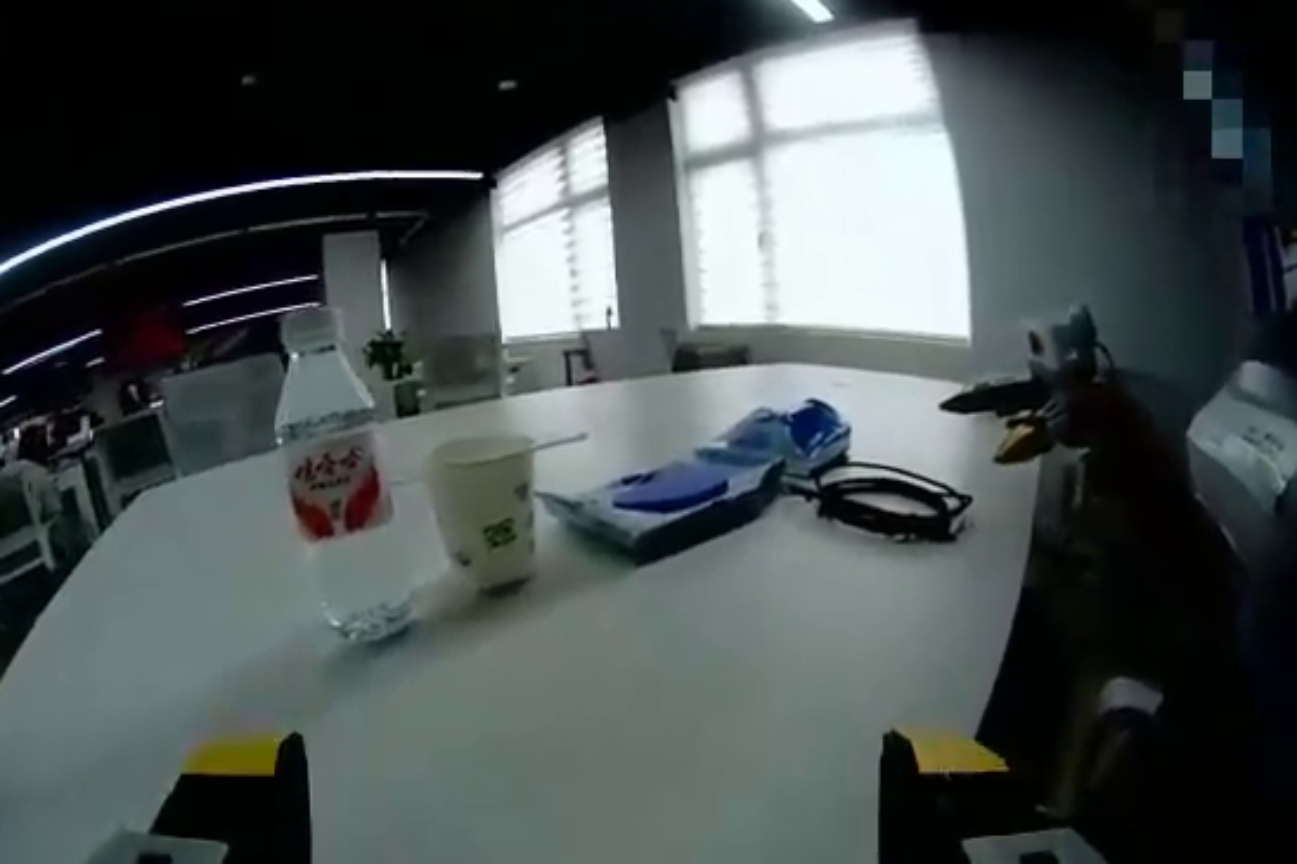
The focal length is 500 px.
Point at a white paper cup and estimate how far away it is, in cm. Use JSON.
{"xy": [476, 474], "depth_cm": 26.5}
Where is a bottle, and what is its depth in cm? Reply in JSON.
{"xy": [327, 436], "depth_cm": 20.7}
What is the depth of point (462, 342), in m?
2.757
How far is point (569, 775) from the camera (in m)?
0.162
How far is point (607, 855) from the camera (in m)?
0.129
